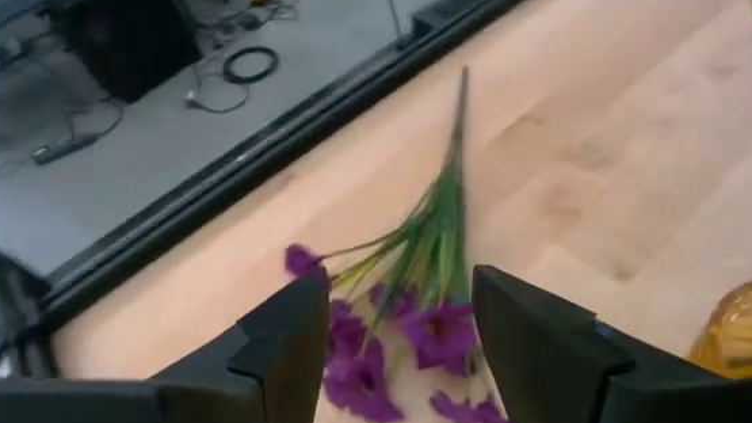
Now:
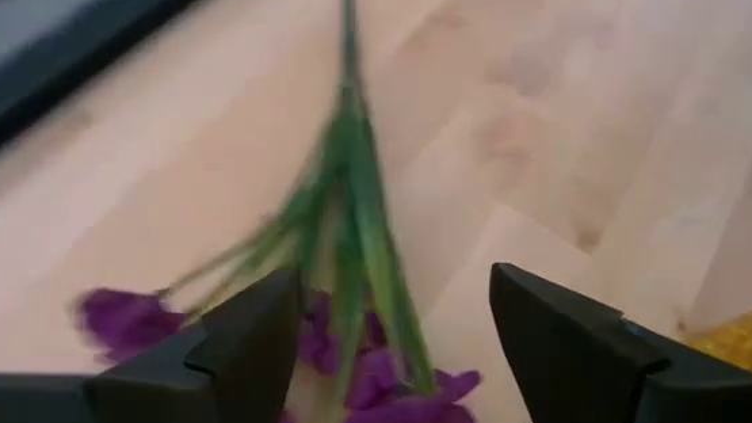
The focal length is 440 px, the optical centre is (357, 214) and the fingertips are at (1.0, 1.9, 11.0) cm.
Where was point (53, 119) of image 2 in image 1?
[275, 178]
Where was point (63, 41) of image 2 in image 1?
[285, 133]
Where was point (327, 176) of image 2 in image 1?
[427, 214]
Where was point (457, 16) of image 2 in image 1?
[542, 117]
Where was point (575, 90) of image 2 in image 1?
[633, 167]
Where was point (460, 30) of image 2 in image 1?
[542, 126]
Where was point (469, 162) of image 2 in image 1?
[535, 214]
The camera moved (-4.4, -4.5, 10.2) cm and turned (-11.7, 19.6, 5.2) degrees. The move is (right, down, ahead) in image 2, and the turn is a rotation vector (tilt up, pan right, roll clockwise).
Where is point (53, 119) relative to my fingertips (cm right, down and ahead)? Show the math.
Match in image 1: (275, 178)
Lens distortion: small, but the parallax is too slight for a reliable depth
Estimated depth: about 22.4 cm
Right of the camera: about -15.7 cm
Down from the camera: about -4.9 cm
From the fingertips = (right, down, depth) - fingertips = (-15.7, -4.9, 22.4) - (1.0, 1.9, 11.0) = (-16.7, -6.8, 11.4) cm
If I closed now, would that point be between the fingertips? no
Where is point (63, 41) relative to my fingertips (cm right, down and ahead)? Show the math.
Match in image 1: (285, 133)
Lens distortion: small, but the parallax is too slight for a reliable depth
Estimated depth: about 22.6 cm
Right of the camera: about -15.3 cm
Down from the camera: about -9.0 cm
From the fingertips = (right, down, depth) - fingertips = (-15.3, -9.0, 22.6) - (1.0, 1.9, 11.0) = (-16.3, -10.9, 11.6) cm
If I closed now, would that point be between the fingertips? no
